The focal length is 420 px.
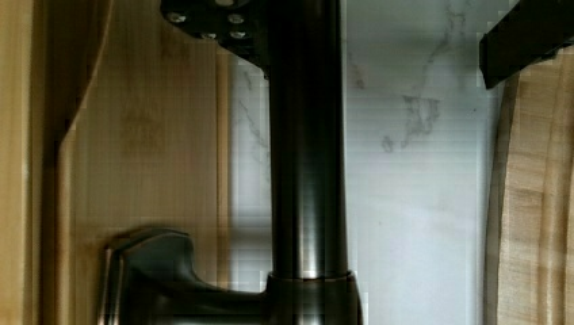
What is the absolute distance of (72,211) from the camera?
9.8cm

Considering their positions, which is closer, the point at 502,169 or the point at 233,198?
the point at 502,169

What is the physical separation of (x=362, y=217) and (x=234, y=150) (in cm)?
7.0

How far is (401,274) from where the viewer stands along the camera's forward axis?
0.635 feet

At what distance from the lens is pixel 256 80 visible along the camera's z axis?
208 mm

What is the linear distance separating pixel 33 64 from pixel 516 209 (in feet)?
0.569

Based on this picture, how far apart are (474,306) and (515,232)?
4.0cm

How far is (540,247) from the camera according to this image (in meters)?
0.169

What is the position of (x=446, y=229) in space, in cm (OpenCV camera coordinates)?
(7.0, 3.3, 19.2)

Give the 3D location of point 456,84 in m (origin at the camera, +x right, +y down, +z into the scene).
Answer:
(0.077, -0.035, 0.197)

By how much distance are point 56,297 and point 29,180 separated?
27 millimetres

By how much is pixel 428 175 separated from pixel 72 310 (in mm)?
153

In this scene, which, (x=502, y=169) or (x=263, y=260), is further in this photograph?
(x=263, y=260)

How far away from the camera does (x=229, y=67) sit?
20.4 centimetres

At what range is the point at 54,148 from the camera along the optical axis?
0.093 metres

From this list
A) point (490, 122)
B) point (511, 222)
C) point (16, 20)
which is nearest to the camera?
point (16, 20)

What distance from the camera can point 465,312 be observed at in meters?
0.188

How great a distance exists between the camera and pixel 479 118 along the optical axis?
0.193m

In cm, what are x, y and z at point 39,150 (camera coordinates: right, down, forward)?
(-5.3, -0.2, 8.8)

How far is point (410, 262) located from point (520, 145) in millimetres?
69

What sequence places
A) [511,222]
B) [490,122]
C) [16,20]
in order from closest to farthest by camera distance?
[16,20] < [511,222] < [490,122]

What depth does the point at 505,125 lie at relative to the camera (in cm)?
18.1

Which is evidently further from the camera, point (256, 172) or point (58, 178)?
point (256, 172)
